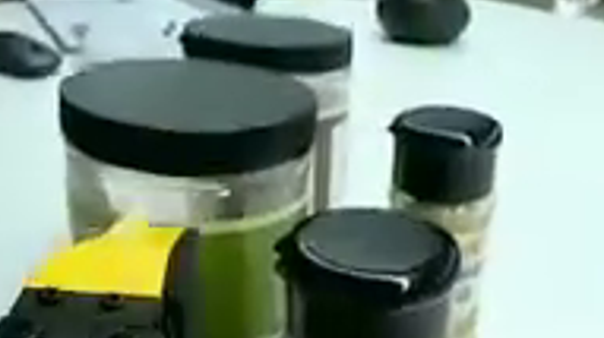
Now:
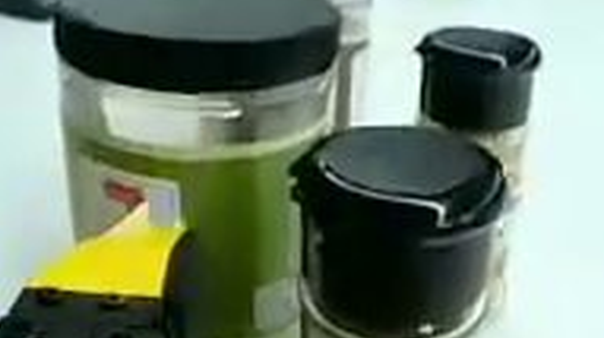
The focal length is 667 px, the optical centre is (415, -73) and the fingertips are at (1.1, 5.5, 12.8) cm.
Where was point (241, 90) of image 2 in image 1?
[228, 173]
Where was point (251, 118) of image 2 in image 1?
[238, 196]
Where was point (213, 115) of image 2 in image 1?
[203, 194]
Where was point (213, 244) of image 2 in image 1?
[206, 303]
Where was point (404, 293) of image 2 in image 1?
out of view
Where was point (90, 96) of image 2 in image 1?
[92, 175]
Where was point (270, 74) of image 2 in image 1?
[252, 159]
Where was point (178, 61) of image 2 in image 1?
[171, 147]
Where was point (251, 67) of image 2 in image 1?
[235, 153]
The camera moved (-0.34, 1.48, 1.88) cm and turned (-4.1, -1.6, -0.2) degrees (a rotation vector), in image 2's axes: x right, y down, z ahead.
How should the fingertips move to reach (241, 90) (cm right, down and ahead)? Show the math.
Match in image 1: (228, 173)
Lens distortion: too large to triangulate
Depth ≈ 15.5 cm
Right of the camera ≈ -4.2 cm
Down from the camera ≈ 4.0 cm
Offset = (right, down, depth) - fingertips = (-4.2, 4.0, 15.5) - (1.1, 5.5, 12.8) = (-5.3, -1.5, 2.7) cm
Is that point where the fingertips would close? no
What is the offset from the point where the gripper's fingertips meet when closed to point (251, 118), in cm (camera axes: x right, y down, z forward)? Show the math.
Match in image 1: (238, 196)
Lens distortion: too large to triangulate
Depth ≈ 15.7 cm
Right of the camera ≈ -4.1 cm
Down from the camera ≈ 4.7 cm
Offset = (right, down, depth) - fingertips = (-4.1, 4.7, 15.7) - (1.1, 5.5, 12.8) = (-5.2, -0.8, 2.9) cm
Is that point where the fingertips would close? no
